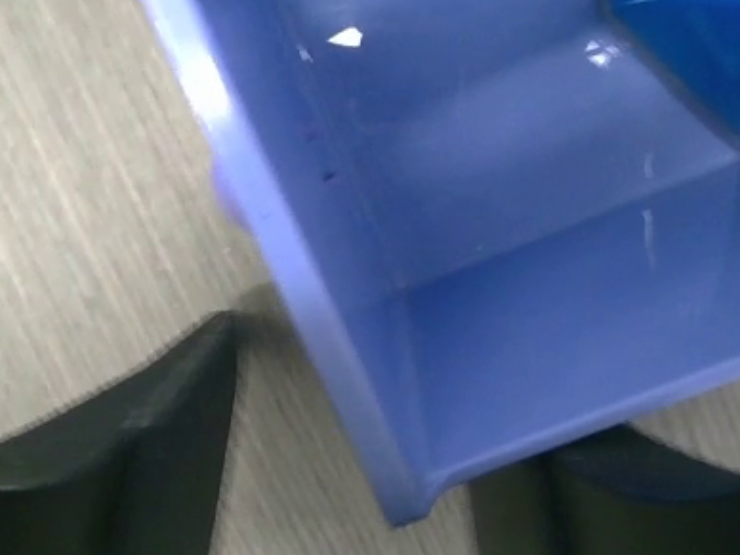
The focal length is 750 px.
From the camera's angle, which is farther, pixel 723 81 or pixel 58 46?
pixel 58 46

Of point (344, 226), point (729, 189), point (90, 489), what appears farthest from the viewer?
point (729, 189)

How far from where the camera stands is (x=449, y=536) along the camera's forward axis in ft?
0.537

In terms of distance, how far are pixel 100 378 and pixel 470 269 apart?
8.1cm

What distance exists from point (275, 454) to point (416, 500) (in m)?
0.088

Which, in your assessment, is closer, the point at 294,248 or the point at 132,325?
the point at 294,248

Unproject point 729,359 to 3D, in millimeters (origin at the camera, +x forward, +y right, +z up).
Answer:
(77, 37, -8)

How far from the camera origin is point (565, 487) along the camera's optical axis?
0.242ft

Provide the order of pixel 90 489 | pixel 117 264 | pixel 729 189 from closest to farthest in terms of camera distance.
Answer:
pixel 90 489 < pixel 729 189 < pixel 117 264

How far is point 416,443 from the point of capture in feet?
0.275

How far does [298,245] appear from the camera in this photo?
0.233 ft

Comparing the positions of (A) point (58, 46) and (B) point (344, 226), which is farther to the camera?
(A) point (58, 46)

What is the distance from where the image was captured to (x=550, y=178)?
14.3 centimetres

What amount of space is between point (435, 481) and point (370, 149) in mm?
78

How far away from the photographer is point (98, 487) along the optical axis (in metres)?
0.071

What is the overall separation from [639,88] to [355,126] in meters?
0.054

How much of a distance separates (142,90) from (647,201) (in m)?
0.099

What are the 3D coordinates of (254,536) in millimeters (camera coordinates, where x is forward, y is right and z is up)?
(165, -25, -57)

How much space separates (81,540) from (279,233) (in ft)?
0.108

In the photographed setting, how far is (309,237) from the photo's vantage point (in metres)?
0.076

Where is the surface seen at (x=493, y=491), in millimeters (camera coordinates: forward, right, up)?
(108, 17, -30)

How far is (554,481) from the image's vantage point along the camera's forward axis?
3.05 inches

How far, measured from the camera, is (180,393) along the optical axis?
102mm
